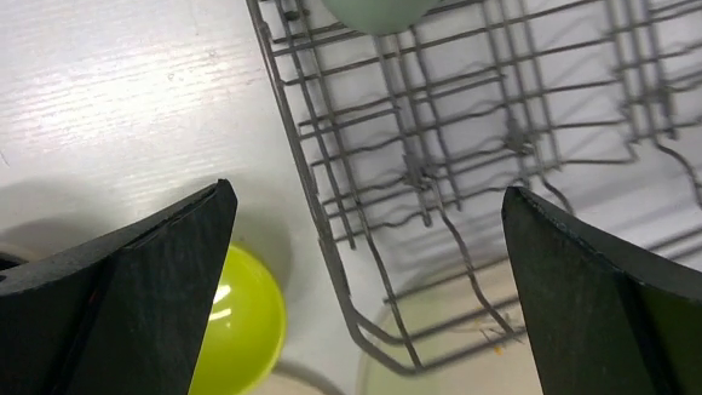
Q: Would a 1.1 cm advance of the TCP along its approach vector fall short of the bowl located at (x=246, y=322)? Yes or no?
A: Yes
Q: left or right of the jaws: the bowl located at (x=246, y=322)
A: Left
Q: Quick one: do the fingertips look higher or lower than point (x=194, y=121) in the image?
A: Lower
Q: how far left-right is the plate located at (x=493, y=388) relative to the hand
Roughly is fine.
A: Right 9 cm
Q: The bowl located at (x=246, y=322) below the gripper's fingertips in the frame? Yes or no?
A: Yes
